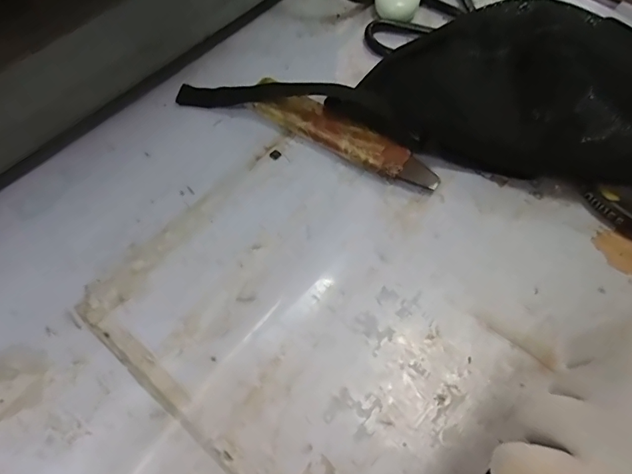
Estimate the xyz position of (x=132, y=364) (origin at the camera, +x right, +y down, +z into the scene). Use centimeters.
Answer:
(-12.6, 8.7, 30.1)

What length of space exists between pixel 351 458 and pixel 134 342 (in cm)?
16.6

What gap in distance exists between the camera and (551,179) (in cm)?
36.3

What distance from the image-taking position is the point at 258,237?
0.347 meters

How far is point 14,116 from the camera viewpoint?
0.336 meters

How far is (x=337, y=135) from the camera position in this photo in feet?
1.235

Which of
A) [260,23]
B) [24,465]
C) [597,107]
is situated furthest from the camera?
[260,23]

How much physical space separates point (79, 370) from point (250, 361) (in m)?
0.115

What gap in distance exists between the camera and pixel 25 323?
1.021 ft

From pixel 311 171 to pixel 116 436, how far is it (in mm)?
242

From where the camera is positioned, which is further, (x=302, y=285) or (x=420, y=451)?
(x=302, y=285)

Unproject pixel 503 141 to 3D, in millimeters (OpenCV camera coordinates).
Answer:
(155, -79, 364)

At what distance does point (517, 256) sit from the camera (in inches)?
13.60

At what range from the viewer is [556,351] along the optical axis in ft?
1.000

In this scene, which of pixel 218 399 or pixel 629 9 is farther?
pixel 629 9

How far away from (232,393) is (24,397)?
13.5 cm

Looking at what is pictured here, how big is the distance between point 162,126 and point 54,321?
18.7cm

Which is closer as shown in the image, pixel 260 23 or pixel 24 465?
pixel 24 465

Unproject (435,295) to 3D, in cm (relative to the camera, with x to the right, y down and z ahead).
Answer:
(8.9, 4.3, 32.6)

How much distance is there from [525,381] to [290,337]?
16.1 centimetres

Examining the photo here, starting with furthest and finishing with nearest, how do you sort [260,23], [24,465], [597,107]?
[260,23]
[597,107]
[24,465]

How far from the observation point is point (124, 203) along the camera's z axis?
359 millimetres

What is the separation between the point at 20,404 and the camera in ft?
0.937
